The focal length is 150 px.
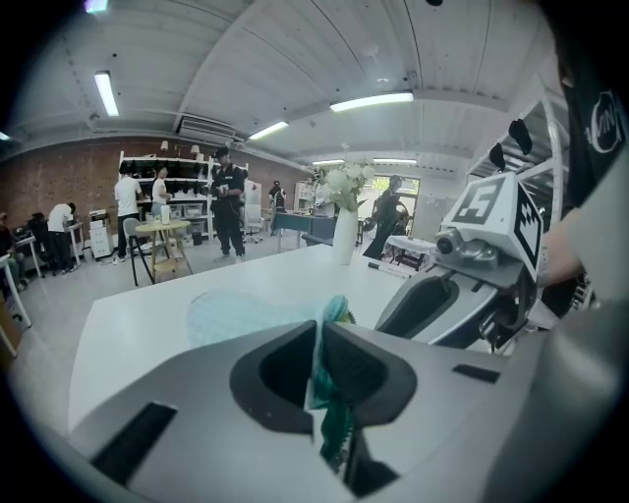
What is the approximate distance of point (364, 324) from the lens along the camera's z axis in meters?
0.234

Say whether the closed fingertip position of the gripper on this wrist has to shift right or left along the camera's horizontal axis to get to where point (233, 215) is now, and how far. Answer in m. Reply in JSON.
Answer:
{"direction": "left", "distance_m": 1.246}

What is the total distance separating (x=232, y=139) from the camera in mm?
3045

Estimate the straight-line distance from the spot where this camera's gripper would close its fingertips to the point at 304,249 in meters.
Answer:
0.523

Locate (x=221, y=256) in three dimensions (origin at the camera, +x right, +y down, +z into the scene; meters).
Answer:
(-1.771, 0.109, 2.454)

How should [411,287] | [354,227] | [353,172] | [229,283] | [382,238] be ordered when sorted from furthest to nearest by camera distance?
[382,238]
[354,227]
[353,172]
[229,283]
[411,287]

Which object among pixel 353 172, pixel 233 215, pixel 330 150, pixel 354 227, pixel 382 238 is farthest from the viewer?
pixel 330 150

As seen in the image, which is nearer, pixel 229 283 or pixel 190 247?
pixel 229 283

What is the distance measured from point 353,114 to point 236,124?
107.37 inches

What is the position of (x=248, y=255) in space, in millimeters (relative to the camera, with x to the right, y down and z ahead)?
(-1316, 94, 2649)

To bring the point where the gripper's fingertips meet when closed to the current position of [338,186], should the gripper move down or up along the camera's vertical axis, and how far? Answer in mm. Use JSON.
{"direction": "up", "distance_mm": 235}

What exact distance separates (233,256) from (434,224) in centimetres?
570.9

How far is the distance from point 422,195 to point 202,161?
6519 millimetres

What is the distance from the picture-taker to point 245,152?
3684 mm

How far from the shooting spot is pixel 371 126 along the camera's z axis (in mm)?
2612

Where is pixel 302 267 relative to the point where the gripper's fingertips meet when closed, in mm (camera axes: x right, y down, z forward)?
(-55, -3, 332)

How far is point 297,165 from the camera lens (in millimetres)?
5219

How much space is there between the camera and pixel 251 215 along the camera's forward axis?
343.0 centimetres

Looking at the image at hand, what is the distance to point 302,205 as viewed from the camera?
538.4 centimetres

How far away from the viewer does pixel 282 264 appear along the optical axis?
446 millimetres

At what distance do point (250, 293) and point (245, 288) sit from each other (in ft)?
0.076

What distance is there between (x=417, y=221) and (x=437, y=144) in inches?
103.03

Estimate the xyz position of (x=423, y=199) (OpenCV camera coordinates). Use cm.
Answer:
(364.6, -177.7, 438.1)

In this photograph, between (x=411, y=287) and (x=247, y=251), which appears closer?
(x=411, y=287)

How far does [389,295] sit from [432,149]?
445.8cm

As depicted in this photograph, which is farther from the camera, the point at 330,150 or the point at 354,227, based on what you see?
the point at 330,150

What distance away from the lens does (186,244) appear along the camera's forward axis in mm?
2610
